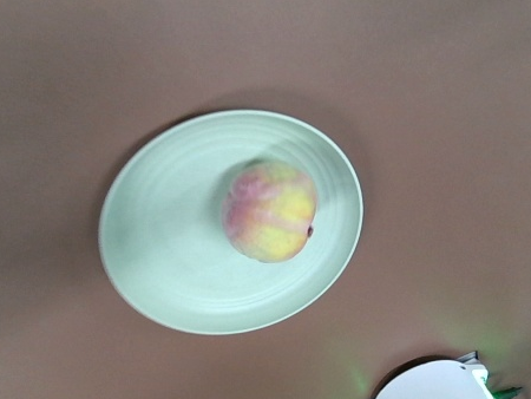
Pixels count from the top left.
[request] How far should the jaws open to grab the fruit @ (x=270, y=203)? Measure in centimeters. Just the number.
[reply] 6.9
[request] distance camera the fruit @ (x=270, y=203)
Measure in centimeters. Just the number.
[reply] 32.7
